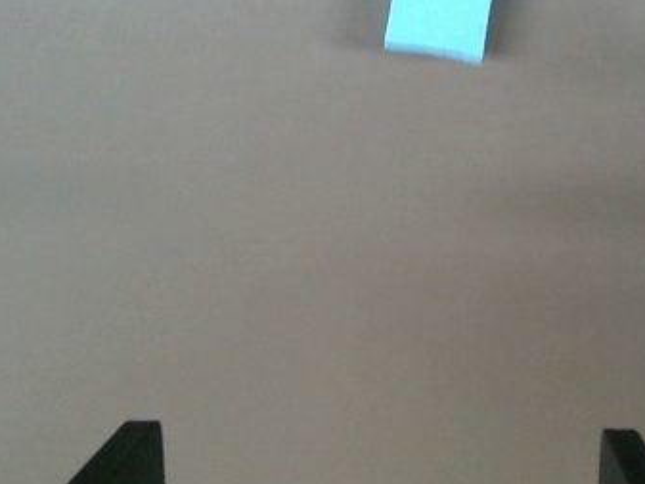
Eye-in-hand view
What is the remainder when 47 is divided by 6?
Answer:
The remainder is 5.
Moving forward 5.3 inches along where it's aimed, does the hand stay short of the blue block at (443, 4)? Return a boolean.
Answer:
True
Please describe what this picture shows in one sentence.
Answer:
The picture shows a mostly bare greyish-brown surface with a light blue, straight-edged object partly visible at the top and the dark tips of a gripper at the bottom corners.
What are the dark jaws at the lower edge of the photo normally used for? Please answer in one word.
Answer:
Gripping
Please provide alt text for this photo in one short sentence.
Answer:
A light blue object lies at the top edge of a plain greyish-brown surface, with two dark gripper tips below.
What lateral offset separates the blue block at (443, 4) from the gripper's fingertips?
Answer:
About 0.7 inches to the right, I think.
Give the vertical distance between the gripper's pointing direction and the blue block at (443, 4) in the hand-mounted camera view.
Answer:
You need 5.8 inches up.
